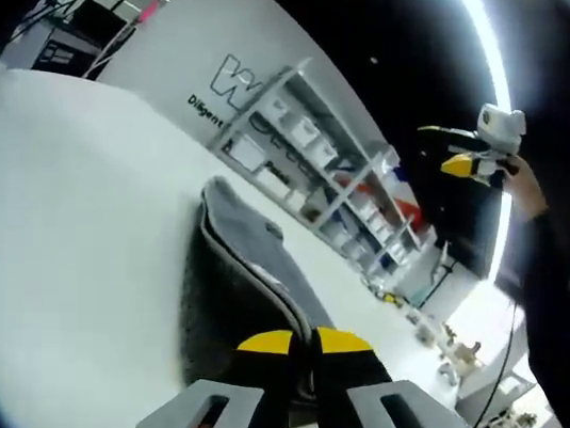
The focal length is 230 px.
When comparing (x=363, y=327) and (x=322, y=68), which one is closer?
(x=363, y=327)

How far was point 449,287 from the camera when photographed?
14.635ft

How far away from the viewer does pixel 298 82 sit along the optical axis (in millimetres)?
2132

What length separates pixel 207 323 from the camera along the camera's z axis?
0.456 feet

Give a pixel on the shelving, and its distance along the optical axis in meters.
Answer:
[325, 176], 2.537 meters

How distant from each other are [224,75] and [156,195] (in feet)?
8.508

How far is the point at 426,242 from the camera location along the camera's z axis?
4401 mm

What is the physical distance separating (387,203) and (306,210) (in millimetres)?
1366

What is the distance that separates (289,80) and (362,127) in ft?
4.954

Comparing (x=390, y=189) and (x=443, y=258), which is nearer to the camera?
(x=443, y=258)

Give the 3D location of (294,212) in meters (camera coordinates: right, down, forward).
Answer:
(0.117, -0.014, 2.776)

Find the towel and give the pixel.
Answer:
(235, 294)

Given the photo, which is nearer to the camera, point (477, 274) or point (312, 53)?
point (312, 53)

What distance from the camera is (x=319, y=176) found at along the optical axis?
10.667 ft

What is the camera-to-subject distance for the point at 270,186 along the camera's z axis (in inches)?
105.27

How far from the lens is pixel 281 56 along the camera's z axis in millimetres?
2317

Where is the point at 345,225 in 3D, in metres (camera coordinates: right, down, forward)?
(1.084, 0.204, 3.941)

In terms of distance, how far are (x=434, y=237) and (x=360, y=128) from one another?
11.723 feet

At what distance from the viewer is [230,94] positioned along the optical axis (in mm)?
2351
